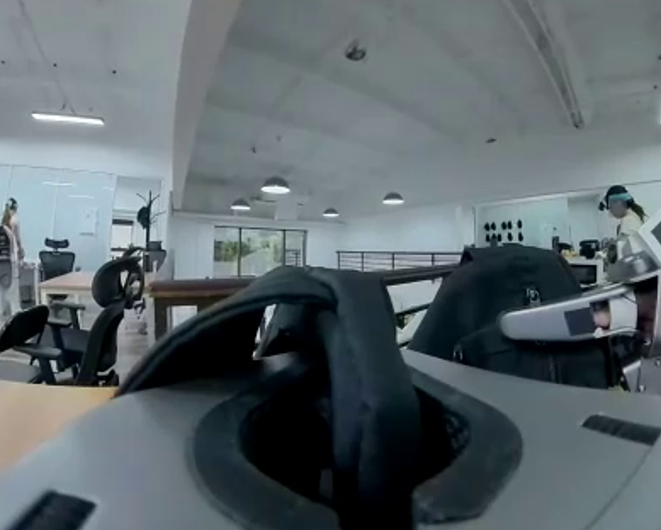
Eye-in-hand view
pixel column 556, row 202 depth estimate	4.92 meters.
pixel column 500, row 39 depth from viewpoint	1.96 meters.
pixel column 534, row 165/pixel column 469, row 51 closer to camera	Pixel column 469, row 51.
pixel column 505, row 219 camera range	5.89 meters.
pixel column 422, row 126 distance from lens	4.55 meters.
